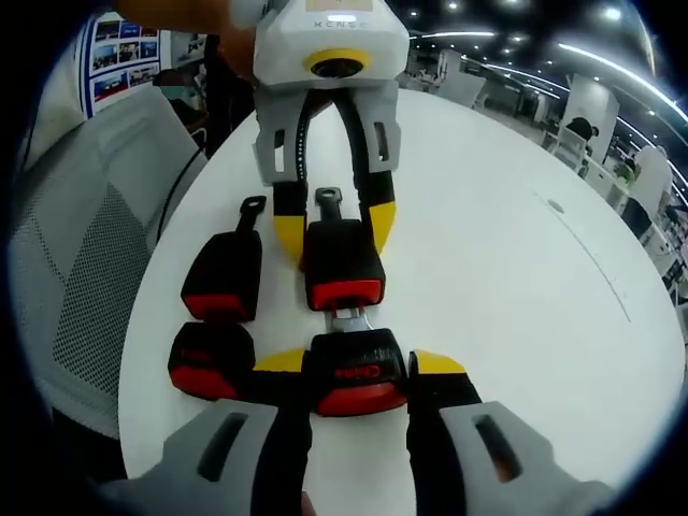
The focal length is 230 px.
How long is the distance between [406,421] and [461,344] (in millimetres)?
70

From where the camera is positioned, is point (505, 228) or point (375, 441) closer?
point (375, 441)

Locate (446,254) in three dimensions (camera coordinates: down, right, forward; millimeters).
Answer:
(-3, 91, 201)

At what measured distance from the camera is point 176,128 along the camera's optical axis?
0.249 metres

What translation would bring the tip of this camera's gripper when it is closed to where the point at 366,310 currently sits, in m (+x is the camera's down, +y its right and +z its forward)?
(-0.024, 0.008, 0.035)

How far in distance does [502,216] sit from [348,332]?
0.811ft

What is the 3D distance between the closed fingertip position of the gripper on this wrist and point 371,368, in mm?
19

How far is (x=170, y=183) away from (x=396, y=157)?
1.018 ft

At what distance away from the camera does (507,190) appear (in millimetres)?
286

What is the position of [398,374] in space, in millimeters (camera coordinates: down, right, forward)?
(62, 25, 107)

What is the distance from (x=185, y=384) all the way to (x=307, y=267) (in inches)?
4.35

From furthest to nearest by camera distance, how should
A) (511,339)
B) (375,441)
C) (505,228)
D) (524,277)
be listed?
1. (505,228)
2. (524,277)
3. (511,339)
4. (375,441)

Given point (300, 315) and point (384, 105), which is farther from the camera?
point (300, 315)

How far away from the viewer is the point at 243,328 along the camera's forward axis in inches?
4.96

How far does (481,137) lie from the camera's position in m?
0.450

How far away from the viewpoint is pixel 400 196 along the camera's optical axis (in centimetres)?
25.2

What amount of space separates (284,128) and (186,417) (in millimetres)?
197

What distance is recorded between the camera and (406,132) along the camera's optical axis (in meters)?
0.399

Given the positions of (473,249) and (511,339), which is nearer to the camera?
(511,339)

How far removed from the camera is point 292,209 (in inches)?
5.64

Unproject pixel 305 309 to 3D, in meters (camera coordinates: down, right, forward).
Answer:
(0.038, -0.032, 0.162)

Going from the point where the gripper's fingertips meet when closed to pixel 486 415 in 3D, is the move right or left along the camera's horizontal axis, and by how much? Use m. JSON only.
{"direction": "right", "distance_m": 0.039}

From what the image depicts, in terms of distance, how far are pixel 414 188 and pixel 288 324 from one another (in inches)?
8.38

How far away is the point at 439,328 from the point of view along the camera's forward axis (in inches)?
6.10

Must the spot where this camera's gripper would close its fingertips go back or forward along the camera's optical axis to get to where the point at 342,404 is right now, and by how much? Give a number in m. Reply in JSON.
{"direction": "back", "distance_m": 0.026}

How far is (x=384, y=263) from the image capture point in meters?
0.191

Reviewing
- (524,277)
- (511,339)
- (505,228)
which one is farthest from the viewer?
(505,228)
